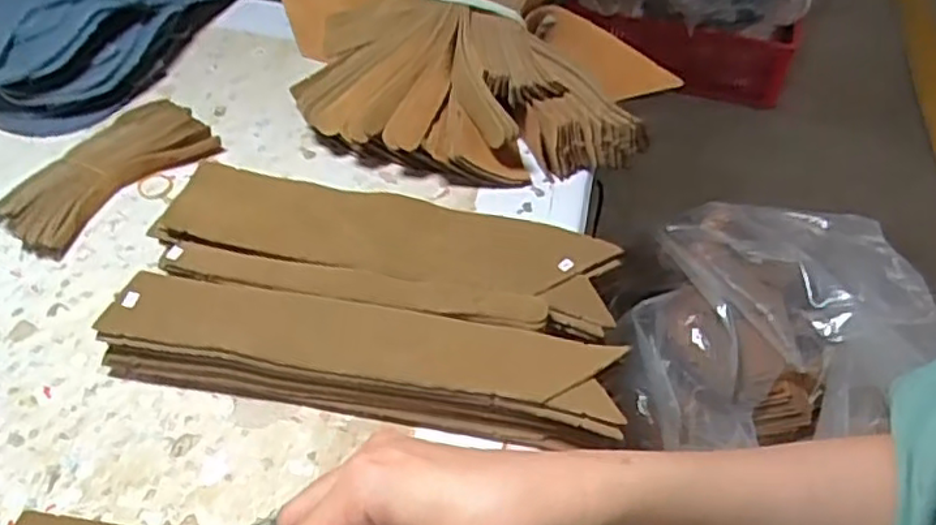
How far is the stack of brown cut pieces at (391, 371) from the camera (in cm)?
37.2
